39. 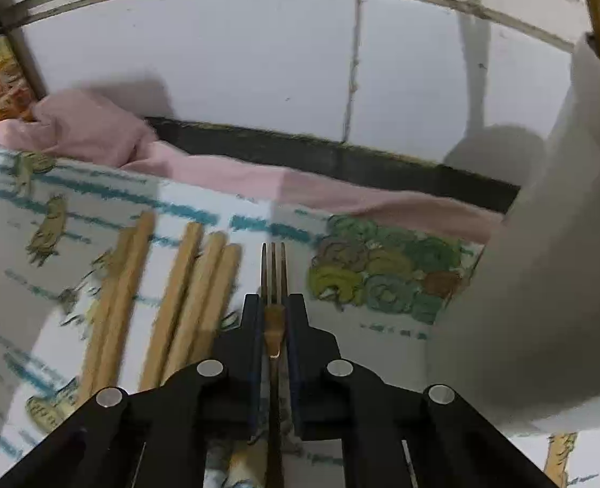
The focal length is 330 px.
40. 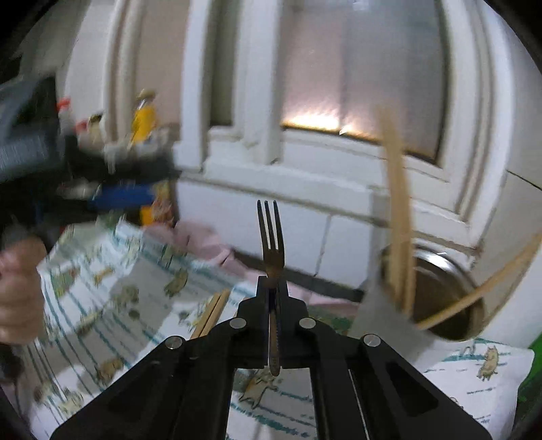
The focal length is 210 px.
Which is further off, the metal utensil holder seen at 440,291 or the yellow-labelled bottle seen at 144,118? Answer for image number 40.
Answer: the yellow-labelled bottle
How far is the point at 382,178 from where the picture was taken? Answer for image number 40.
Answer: ~9.8 inches
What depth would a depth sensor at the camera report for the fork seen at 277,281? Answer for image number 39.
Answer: ~5.4 inches
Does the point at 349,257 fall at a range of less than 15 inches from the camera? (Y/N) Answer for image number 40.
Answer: Y
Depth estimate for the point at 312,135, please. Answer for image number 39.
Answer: ~7.5 inches
